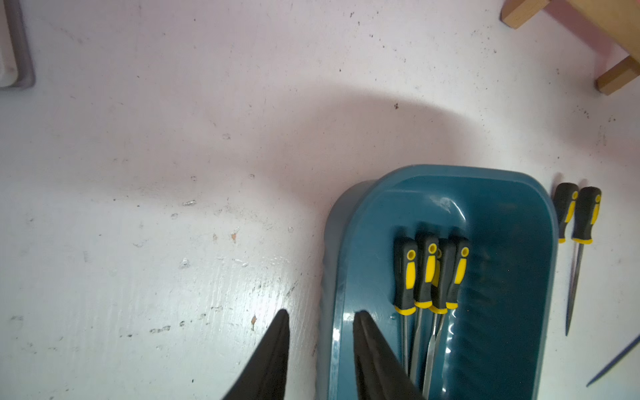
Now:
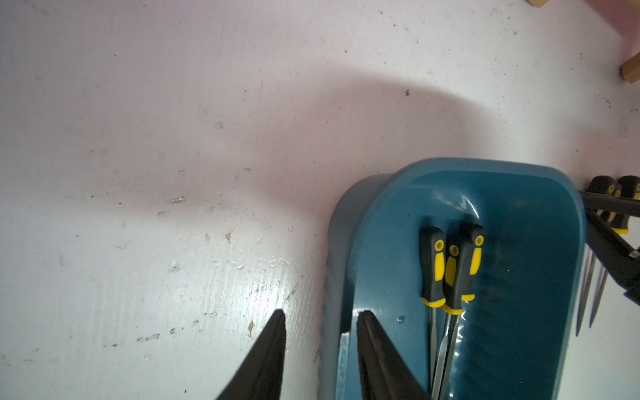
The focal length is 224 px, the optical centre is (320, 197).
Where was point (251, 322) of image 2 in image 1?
[254, 316]
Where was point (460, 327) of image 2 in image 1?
[451, 325]
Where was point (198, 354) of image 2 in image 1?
[205, 346]
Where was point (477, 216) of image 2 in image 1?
[463, 218]
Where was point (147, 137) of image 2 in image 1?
[163, 147]
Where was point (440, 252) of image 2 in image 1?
[432, 255]
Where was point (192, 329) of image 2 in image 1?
[200, 322]
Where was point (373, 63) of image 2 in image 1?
[365, 80]
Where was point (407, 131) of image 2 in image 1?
[396, 141]
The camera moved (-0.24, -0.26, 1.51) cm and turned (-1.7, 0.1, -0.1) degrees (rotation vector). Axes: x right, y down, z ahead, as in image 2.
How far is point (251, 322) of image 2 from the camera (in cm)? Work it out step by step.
In image 1: (254, 316)
Lens distortion: small, but non-square pixels can throw off triangulation
Depth: about 15.4 cm
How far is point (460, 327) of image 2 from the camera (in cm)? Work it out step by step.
In image 1: (451, 325)
Lens distortion: small, but non-square pixels can throw off triangulation
Depth: about 20.7 cm
